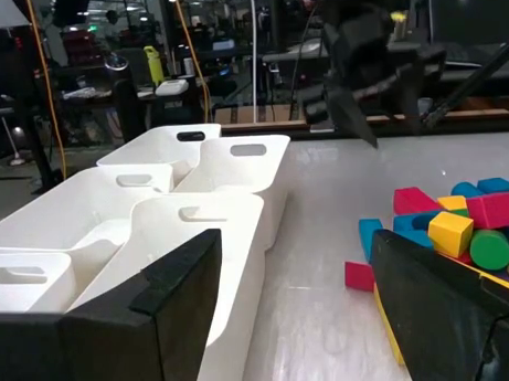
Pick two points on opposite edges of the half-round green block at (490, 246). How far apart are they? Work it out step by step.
Actual size ≈ 3.4 cm
Endpoints: (490, 230), (490, 270)
Apparent size = 270 − 230 = 40 px
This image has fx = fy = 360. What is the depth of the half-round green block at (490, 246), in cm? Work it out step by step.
Distance from the camera = focal length × actual size ÷ apparent size = 360 × 3.4 ÷ 40 = 30.6 cm
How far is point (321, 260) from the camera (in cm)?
38.2
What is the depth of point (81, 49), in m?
3.204
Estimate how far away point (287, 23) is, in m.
1.111
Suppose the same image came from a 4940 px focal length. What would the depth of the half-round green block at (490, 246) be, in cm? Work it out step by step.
Distance from the camera = focal length × actual size ÷ apparent size = 4940 × 3.4 ÷ 40 = 419.9 cm
